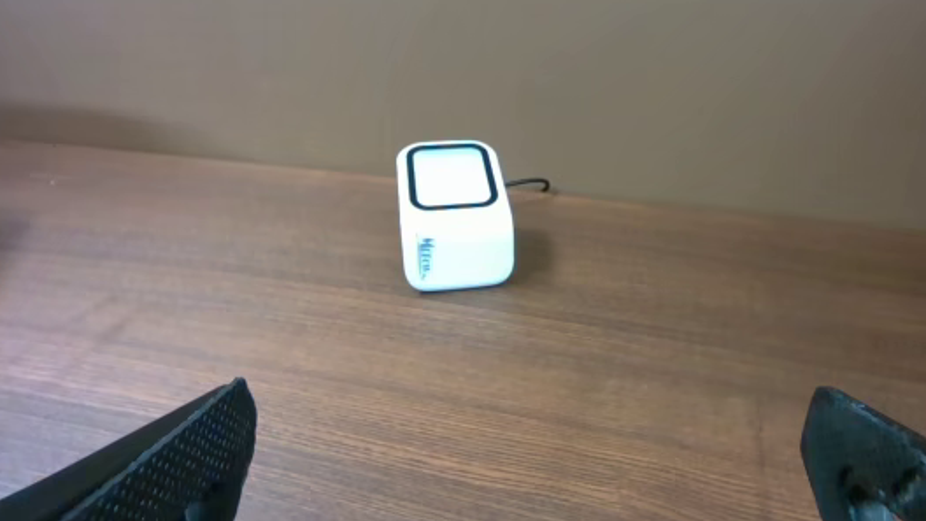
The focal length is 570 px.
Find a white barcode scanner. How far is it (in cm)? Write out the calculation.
Pixel: (455, 209)
Edge pixels: (399, 219), (510, 211)
Apparent size = sqrt((510 - 399)^2 + (219 - 211)^2) = 111 px
Real size ≈ 9.0 cm
Distance from the camera = focal length * real size / apparent size = 570 * 9.0 / 111 = 46.2 cm
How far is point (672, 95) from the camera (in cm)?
58.8
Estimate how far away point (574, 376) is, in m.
0.382
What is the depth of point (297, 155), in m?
0.711
